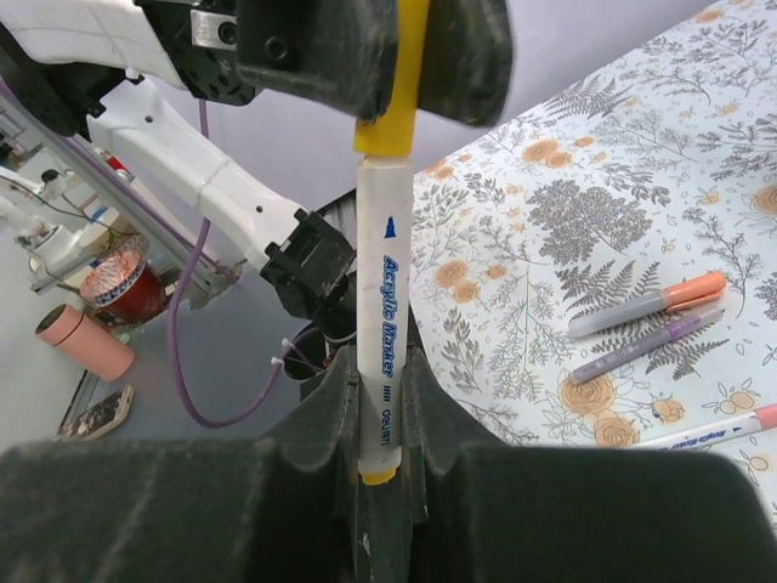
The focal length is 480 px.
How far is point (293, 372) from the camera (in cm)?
56.1
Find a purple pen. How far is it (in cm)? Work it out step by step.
Pixel: (708, 315)
Endpoints: (569, 378), (720, 308)
Size in the image = sqrt((720 - 569)^2 + (378 - 308)^2) = 166 px
Physical size ≈ 12.0 cm
Distance from the camera = focal length * physical size / size in the image = 480 * 12.0 / 166 = 34.7 cm
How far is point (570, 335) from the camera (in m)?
0.408
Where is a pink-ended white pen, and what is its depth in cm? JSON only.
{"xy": [721, 434], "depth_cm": 29.7}
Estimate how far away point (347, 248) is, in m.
0.483
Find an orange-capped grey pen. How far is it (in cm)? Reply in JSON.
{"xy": [695, 292], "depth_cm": 35.8}
